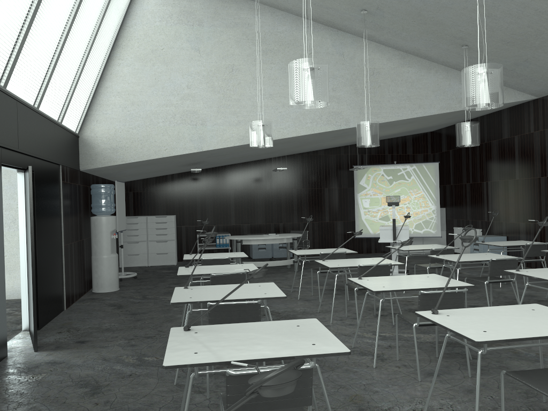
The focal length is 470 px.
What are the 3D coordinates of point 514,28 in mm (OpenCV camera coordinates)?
(3462, -2546, 6831)

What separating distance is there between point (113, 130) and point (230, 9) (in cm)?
285

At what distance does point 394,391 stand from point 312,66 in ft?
8.72

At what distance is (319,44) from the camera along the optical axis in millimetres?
8279

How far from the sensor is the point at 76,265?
23.5 feet

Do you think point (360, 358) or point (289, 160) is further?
point (289, 160)

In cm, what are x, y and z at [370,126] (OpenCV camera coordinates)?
(147, -121, 720)

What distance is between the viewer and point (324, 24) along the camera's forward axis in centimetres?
829

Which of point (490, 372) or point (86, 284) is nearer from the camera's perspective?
point (490, 372)

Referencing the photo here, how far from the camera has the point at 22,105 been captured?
16.5ft

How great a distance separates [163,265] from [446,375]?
833 cm

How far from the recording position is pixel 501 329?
264 cm

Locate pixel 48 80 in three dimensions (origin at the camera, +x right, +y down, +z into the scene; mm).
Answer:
(-2643, -1464, 5560)

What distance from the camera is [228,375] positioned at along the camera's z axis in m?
2.02

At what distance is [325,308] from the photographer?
6203 millimetres

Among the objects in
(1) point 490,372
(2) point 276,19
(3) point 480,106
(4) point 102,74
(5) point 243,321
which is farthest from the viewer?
(2) point 276,19

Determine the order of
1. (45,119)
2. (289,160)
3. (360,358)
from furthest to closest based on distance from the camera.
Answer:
(289,160), (45,119), (360,358)

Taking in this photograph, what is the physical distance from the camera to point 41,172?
18.6 feet

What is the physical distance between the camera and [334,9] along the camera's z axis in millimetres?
7680

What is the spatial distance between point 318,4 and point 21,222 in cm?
545

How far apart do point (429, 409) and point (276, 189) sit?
9202mm

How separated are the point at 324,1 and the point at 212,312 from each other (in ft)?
19.3

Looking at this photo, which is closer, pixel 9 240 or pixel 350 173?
pixel 9 240
